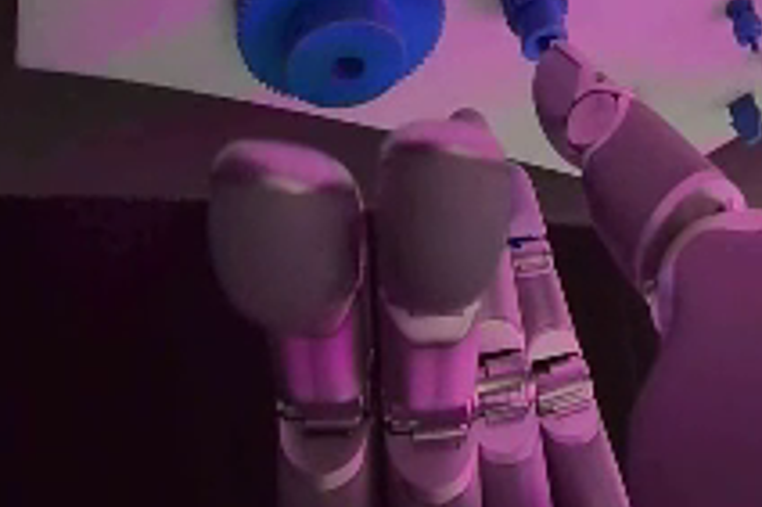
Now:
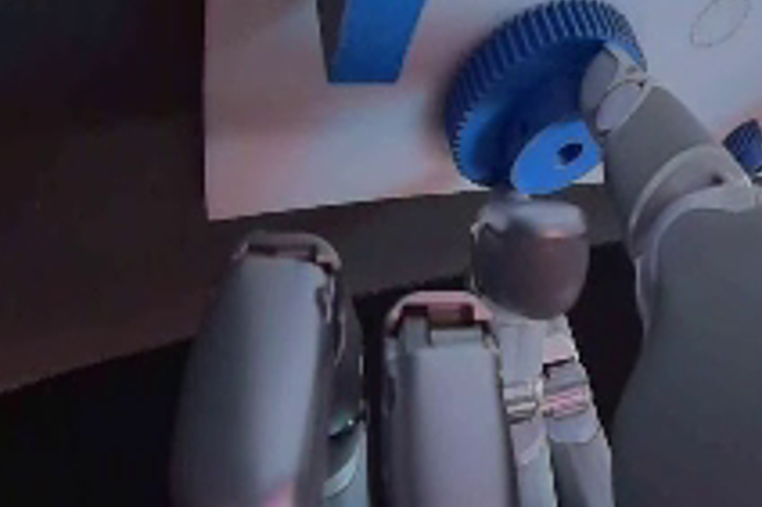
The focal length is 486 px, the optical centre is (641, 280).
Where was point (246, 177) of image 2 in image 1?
[54, 27]
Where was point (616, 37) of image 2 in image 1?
out of view
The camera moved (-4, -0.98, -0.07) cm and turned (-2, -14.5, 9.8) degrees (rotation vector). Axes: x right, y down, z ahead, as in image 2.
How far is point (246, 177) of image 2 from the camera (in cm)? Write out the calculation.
Match in image 1: (54, 27)
Lens distortion: too large to triangulate
Depth ≈ 10.0 cm
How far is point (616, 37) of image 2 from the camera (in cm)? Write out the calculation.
Match in image 1: out of view, so can't triangulate
Depth ≈ 12.1 cm
